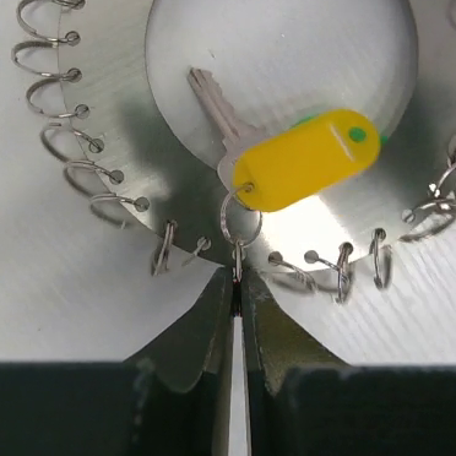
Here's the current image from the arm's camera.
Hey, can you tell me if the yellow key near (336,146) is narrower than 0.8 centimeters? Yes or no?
no
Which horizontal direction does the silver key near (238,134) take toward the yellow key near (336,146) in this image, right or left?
right
